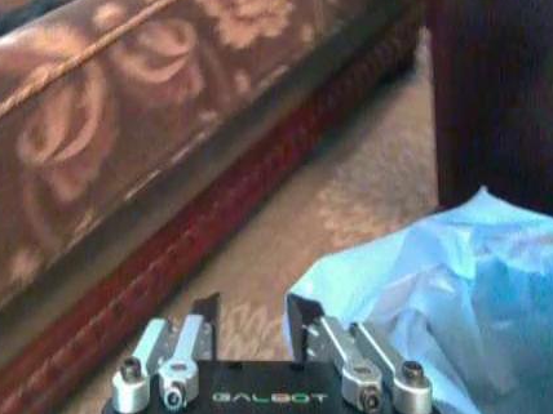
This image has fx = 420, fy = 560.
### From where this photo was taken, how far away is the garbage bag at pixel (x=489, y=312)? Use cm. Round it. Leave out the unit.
36

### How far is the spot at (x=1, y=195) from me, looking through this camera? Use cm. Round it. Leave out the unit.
48

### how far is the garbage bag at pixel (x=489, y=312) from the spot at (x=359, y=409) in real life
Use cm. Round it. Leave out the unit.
28

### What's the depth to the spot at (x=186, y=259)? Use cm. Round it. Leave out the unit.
78

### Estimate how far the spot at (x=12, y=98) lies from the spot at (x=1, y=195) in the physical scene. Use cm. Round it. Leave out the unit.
9

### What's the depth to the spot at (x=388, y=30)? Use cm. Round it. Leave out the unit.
119

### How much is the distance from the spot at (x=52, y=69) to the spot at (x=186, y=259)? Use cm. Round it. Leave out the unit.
36

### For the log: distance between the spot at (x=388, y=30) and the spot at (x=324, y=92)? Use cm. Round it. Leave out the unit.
30

